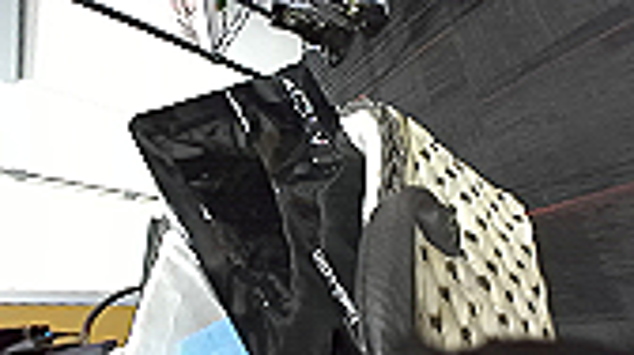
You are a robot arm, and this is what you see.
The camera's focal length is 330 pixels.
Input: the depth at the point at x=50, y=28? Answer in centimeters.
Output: 132.3 cm.
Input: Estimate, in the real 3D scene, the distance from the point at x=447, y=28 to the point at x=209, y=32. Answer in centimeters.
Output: The distance is about 73.3 cm.
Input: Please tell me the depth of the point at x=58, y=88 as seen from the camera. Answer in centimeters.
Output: It's roughly 154.0 cm from the lens.
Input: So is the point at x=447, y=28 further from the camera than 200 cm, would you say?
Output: no
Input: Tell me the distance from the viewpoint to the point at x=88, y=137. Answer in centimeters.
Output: The point at x=88, y=137 sits about 180.8 cm away.
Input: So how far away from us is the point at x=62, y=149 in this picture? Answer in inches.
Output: About 72.2 in from the camera.
